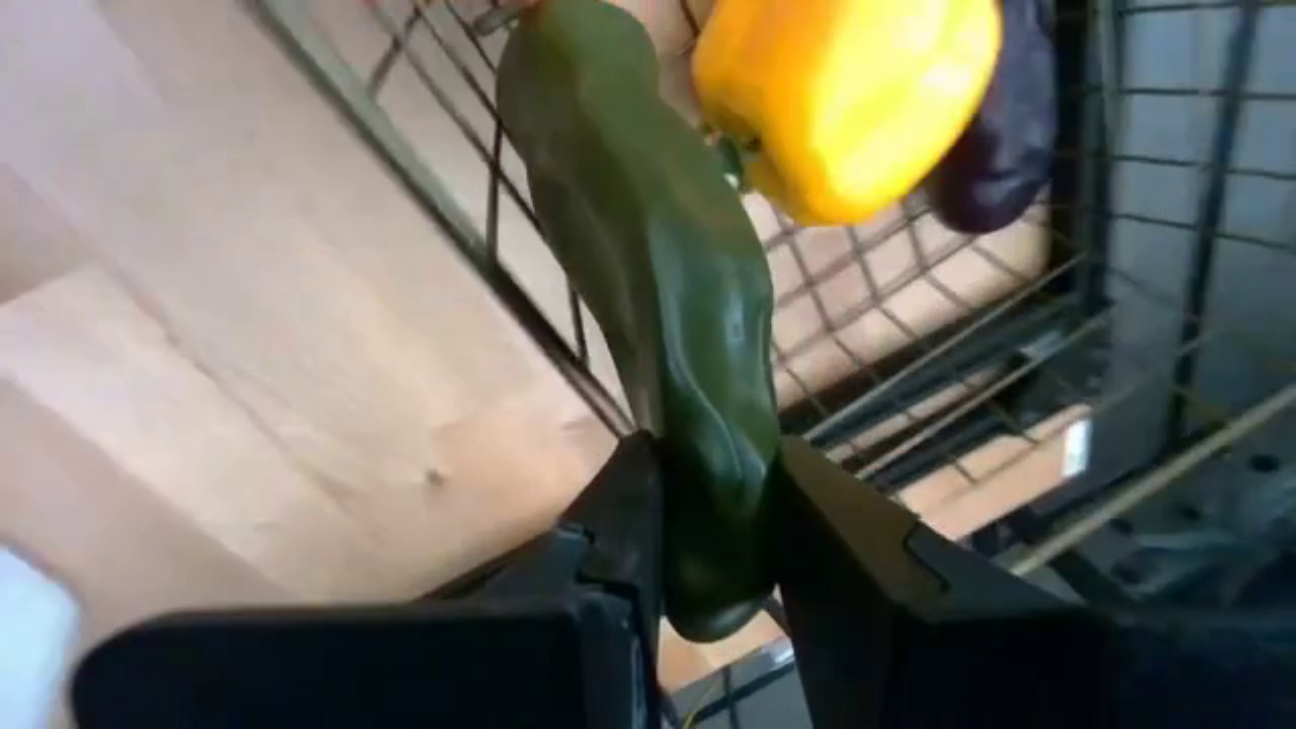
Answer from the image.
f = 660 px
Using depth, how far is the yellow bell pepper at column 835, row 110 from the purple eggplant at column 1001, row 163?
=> ~0.095 metres.
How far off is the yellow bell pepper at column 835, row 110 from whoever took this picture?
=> ~0.173 metres.
